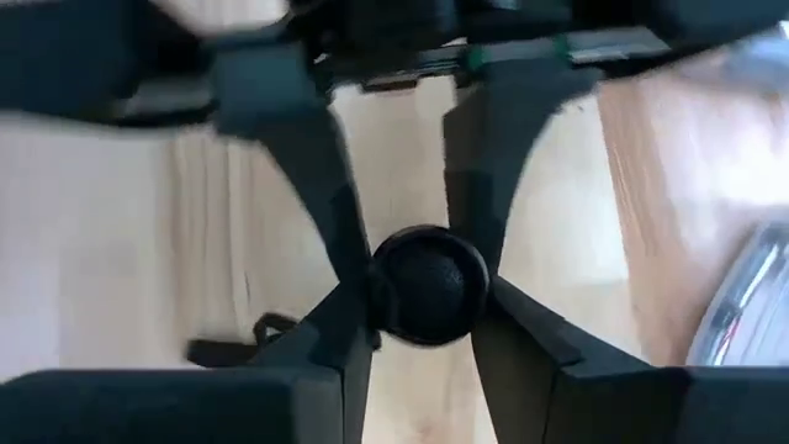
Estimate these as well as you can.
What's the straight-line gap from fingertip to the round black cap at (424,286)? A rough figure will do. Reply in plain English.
I'd put it at 1 inch.

